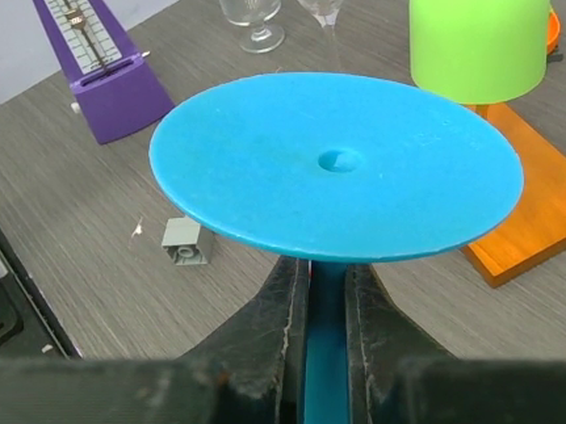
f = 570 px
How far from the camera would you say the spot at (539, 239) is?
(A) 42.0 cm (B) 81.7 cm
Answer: A
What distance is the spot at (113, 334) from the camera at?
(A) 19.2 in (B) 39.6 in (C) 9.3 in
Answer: A
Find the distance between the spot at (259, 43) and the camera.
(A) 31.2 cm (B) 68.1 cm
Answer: B
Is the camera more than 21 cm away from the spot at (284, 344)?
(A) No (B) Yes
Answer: A
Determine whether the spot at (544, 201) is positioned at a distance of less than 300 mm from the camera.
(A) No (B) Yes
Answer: A
